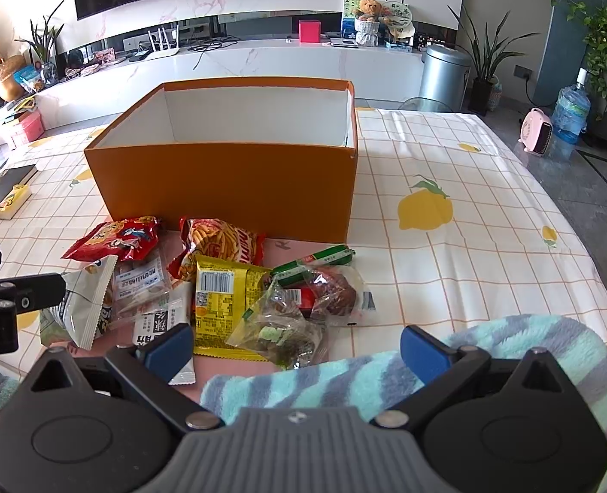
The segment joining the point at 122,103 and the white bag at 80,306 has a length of 75.6 in.
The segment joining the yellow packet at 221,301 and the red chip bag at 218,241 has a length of 2.2 in.
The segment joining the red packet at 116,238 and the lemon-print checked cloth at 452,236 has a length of 15.2 in.
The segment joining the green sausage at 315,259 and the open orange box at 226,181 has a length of 4.6 in.
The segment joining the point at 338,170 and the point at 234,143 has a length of 3.8 in.
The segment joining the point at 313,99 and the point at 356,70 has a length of 55.1 in.
